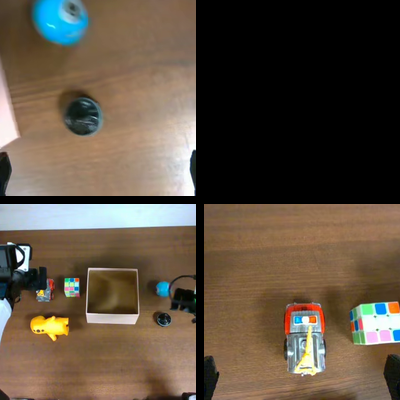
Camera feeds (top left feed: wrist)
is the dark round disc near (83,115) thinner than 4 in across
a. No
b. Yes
b.

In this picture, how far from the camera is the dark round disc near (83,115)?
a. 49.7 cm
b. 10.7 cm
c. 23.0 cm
c.

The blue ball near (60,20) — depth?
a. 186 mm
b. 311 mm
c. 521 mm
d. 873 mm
a.

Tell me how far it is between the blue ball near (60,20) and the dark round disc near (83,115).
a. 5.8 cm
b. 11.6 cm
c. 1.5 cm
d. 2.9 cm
b.

